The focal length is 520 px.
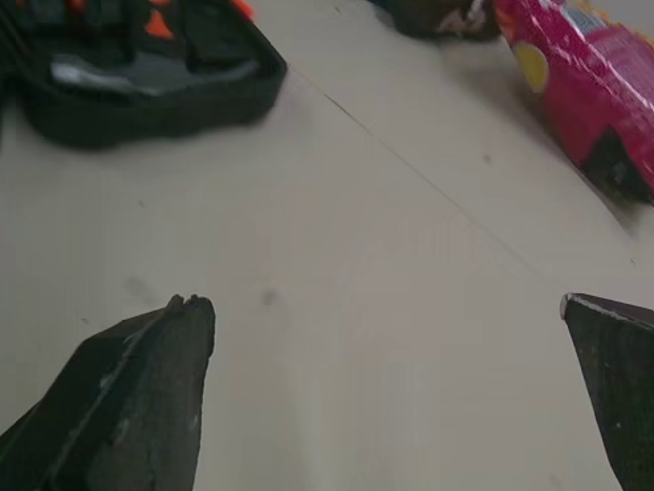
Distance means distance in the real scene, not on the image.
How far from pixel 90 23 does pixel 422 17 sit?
0.960 ft

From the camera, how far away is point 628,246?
1.149ft

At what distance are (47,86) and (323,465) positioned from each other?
196 millimetres

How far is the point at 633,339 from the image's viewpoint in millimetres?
74

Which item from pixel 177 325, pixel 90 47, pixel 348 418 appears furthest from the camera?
pixel 90 47

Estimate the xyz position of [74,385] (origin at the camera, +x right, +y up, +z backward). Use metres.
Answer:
(-0.030, -0.017, -0.063)

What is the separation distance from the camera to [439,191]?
322 millimetres

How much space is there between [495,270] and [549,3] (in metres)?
0.238

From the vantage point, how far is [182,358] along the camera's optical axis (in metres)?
0.083

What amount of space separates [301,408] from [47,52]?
0.669ft

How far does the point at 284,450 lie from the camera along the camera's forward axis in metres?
0.177

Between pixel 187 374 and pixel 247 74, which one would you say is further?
pixel 247 74

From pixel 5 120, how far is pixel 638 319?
0.860ft

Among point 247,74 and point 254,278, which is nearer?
point 254,278

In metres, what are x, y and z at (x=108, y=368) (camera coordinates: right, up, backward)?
(-0.027, -0.015, -0.065)

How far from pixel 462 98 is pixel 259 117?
197 millimetres

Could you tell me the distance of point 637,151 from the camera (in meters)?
0.361

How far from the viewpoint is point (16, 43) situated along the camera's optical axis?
0.247 meters

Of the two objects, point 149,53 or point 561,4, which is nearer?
point 149,53

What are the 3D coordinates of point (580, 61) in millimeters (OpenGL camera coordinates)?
(188, 136, -376)

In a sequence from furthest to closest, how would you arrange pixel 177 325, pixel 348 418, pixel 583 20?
pixel 583 20
pixel 348 418
pixel 177 325

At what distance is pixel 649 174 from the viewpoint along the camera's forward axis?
0.353m

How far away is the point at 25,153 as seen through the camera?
23.6cm
